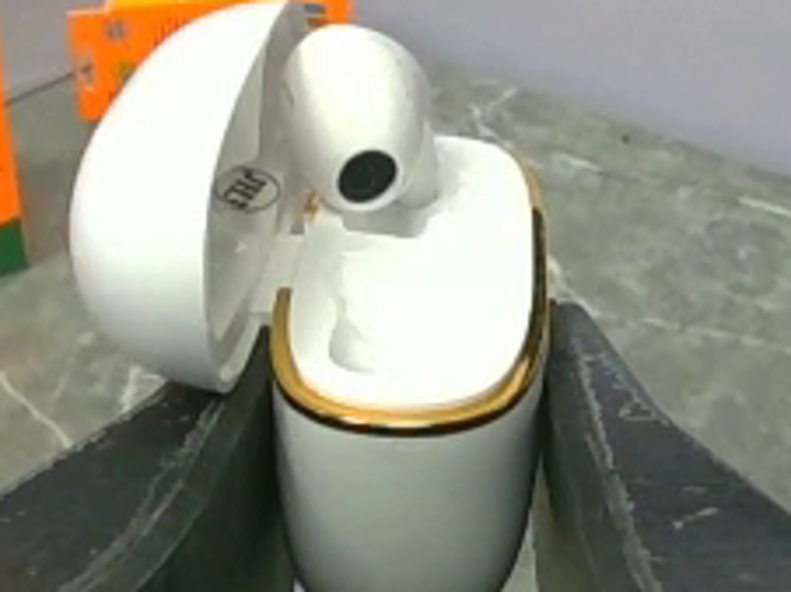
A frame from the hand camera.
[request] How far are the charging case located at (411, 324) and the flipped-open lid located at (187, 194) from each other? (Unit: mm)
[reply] Roughly 22 millimetres
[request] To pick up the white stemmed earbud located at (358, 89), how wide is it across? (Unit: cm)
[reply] Roughly 1.2 centimetres
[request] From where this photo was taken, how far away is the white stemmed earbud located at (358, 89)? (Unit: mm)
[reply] Roughly 127 millimetres
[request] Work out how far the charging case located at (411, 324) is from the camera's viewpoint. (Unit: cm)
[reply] Roughly 11.4 centimetres
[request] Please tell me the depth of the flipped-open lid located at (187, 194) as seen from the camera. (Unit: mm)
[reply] Roughly 104 millimetres
